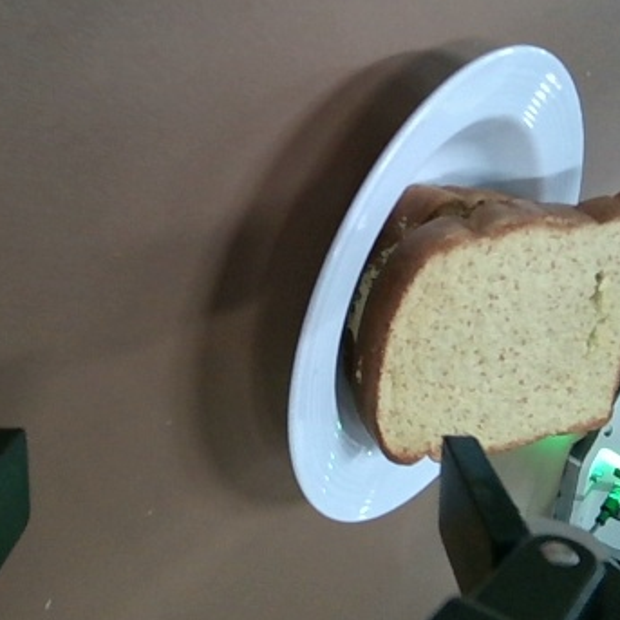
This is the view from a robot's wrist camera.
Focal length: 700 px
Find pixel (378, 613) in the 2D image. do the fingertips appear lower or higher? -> The fingertips are higher in the 2D image.
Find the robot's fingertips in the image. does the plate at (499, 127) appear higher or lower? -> In the image, the plate at (499, 127) appears higher than the robot's fingertips.
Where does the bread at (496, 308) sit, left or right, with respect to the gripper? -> I'd say right.
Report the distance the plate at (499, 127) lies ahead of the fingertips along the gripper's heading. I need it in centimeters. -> Looks like 14.7 cm.
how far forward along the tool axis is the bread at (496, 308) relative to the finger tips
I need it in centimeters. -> About 11.6 cm along the axis.
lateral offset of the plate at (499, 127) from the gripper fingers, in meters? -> 0.106 m to the right, roughly.
